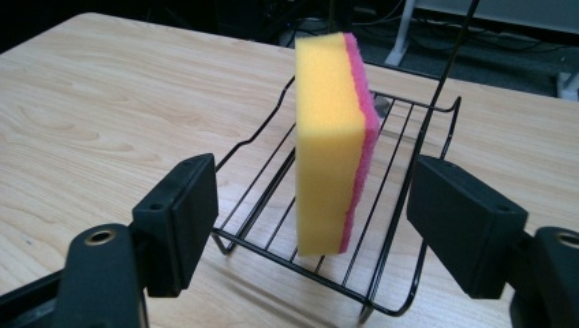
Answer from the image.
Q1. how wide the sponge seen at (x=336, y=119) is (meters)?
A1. 0.029 meters

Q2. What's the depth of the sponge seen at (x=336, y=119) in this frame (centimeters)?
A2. 10.9 centimeters

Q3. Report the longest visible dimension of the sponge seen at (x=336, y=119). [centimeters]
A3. 11.9 centimeters

